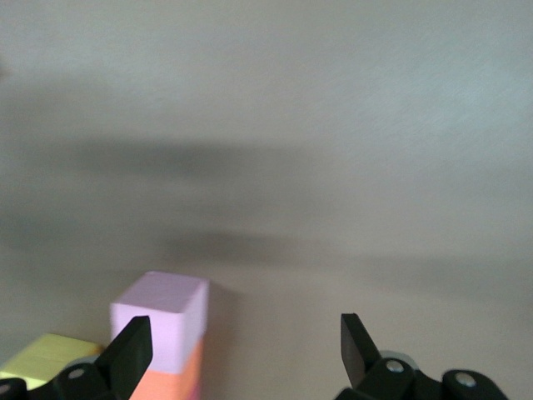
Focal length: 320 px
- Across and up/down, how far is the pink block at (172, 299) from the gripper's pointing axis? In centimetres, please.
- You'd move 7.3 centimetres left and 4.1 centimetres down.
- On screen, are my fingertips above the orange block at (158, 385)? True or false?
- True.
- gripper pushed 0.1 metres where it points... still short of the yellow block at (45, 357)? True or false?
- true
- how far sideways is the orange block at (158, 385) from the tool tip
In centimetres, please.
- For the orange block at (158, 385): 8.5 centimetres left.
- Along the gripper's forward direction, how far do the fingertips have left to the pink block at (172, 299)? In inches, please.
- 4.6 inches ahead.
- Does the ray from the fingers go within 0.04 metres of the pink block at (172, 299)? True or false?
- false
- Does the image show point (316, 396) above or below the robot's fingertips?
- Point (316, 396) appears below the robot's fingertips in the image.
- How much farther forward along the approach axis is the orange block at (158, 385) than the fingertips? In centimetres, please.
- 10.5 centimetres or so.
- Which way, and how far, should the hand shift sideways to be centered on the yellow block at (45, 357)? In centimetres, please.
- For the yellow block at (45, 357): 21.8 centimetres left.
